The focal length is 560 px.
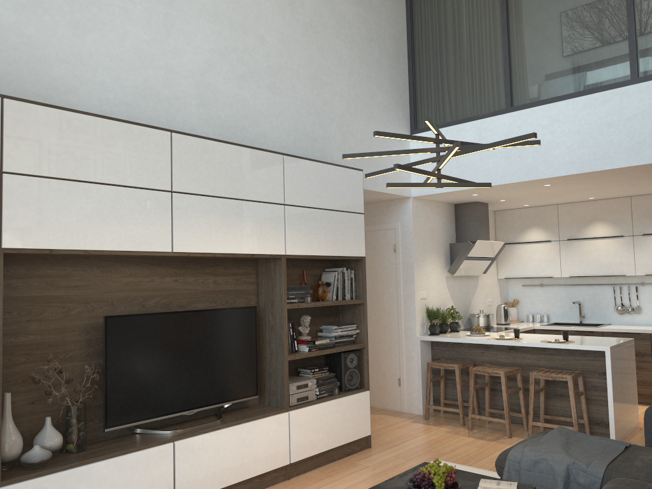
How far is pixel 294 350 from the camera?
14.7 ft

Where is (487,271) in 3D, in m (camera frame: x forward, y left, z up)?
(7.60, -2.17, -0.36)

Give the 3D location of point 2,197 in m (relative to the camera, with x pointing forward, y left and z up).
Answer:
(2.89, 1.66, 0.24)

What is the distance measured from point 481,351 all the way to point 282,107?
10.6 ft

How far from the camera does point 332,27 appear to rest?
5.47 meters

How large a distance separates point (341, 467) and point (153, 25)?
11.9 ft

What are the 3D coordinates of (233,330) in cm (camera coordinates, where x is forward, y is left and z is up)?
(417, 68, -64)

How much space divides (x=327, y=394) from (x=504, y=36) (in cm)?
391

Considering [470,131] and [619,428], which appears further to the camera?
[470,131]

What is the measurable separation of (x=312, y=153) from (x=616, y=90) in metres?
2.73

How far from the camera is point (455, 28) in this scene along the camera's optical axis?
6080 mm

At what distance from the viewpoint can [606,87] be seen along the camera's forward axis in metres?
5.02

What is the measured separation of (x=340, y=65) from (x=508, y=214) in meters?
3.50

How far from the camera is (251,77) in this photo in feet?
15.3

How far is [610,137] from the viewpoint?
4965 millimetres

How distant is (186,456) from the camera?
3.58 m

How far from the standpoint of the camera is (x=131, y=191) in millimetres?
3414

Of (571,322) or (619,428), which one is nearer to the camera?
(619,428)

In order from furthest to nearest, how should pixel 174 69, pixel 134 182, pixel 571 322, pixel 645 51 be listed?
1. pixel 571 322
2. pixel 645 51
3. pixel 174 69
4. pixel 134 182

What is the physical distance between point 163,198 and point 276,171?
1021 mm

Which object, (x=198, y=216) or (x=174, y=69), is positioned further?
(x=174, y=69)

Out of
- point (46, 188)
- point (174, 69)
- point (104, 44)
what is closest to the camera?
point (46, 188)

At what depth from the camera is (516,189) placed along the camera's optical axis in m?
5.97
